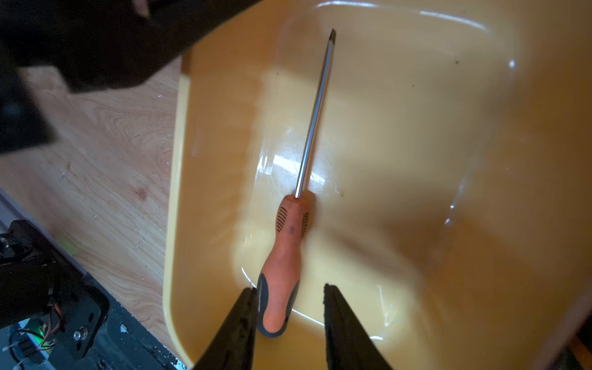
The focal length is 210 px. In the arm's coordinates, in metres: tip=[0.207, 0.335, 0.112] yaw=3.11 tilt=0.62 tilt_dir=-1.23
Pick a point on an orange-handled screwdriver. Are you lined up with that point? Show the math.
Orange-handled screwdriver: pixel (288, 249)
Going straight down, the gripper lands at: (313, 263)
Gap right in the picture: about -0.014 m
Gap up in the picture: about 0.013 m
Picture right, in the arm's axes = (cos(yaw), sin(yaw)) = (cos(3.11), sin(3.11)) = (-1.000, 0.032)
Picture up, in the arm's axes = (-sin(yaw), cos(yaw)) = (-0.032, -1.000)
Move = gap right * picture right + gap up * picture up = -0.014 * (-1.000, 0.032) + 0.013 * (-0.032, -1.000) = (0.014, -0.013) m
New position = tip + move = (0.207, 0.335) + (0.014, -0.013) = (0.221, 0.322) m
Length of the move = sqrt(0.014^2 + (-0.013)^2) = 0.019 m
Lined up (within 0.02 m)? 0.019 < 0.02, so yes
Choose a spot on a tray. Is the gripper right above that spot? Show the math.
Tray: pixel (400, 128)
Going straight down, the gripper lands at: (313, 263)
Gap right in the picture: about 0.057 m
Gap up in the picture: about 0.085 m
Picture right, in the arm's axes = (cos(yaw), sin(yaw)) = (cos(3.11), sin(3.11)) = (-1.000, 0.032)
Picture up, in the arm's axes = (-sin(yaw), cos(yaw)) = (-0.032, -1.000)
Move = gap right * picture right + gap up * picture up = 0.057 * (-1.000, 0.032) + 0.085 * (-0.032, -1.000) = (-0.060, -0.083) m
New position = tip + move = (0.207, 0.335) + (-0.060, -0.083) = (0.147, 0.252) m
Length of the move = sqrt((-0.060)^2 + (-0.083)^2) = 0.102 m
Lined up (within 0.02 m)? 0.102 >= 0.02, so no
